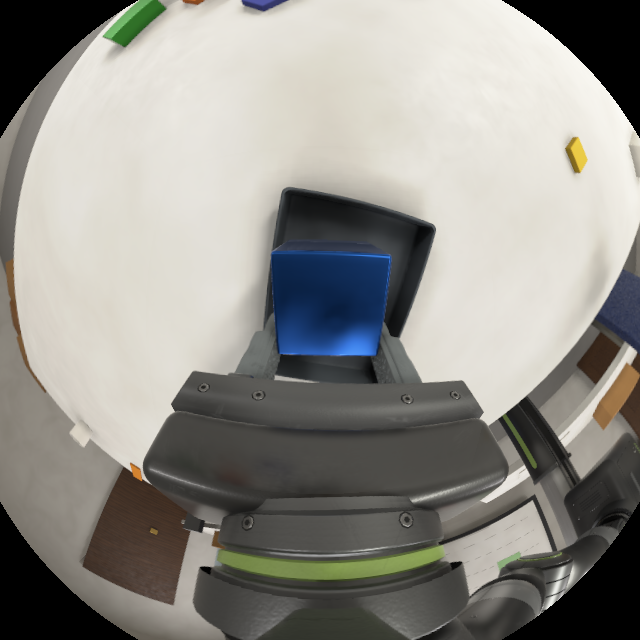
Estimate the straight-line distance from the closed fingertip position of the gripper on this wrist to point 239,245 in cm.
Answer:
12.0

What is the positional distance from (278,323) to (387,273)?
63mm

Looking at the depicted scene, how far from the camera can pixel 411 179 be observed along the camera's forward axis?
6.63 inches

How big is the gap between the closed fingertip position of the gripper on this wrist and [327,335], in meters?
0.043

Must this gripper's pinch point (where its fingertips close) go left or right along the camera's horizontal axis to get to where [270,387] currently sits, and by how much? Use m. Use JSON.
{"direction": "left", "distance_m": 0.022}

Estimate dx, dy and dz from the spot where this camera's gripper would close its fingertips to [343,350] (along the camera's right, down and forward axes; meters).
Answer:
(0.009, 0.013, -0.038)

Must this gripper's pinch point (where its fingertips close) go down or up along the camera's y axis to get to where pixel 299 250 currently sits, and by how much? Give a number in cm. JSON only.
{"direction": "up", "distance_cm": 3.8}

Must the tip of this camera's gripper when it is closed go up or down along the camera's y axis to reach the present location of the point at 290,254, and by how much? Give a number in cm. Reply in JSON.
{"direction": "up", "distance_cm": 3.6}

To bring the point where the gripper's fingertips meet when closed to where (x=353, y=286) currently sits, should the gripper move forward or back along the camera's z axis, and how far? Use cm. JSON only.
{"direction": "back", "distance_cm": 5.5}

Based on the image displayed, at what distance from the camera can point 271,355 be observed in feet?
0.378

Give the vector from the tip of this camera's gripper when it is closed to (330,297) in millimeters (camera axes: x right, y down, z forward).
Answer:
(0, -16, -52)

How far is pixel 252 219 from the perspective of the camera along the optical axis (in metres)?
0.188

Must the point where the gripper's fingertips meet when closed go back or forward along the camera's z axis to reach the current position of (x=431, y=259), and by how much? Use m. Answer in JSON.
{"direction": "forward", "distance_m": 0.040}

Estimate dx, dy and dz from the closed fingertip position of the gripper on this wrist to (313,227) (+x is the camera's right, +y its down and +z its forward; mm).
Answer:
(-11, -89, 26)

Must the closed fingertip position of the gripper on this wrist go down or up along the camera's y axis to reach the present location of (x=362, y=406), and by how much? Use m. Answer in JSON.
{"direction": "down", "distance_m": 0.023}

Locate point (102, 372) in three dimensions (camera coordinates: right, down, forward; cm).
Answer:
(-45.3, 10.9, 29.3)

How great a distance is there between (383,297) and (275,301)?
0.056m

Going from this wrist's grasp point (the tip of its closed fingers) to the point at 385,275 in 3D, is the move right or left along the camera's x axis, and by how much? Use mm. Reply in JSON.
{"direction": "right", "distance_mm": 28}

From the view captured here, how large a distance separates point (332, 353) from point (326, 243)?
67 millimetres

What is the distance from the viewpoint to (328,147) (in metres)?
0.158
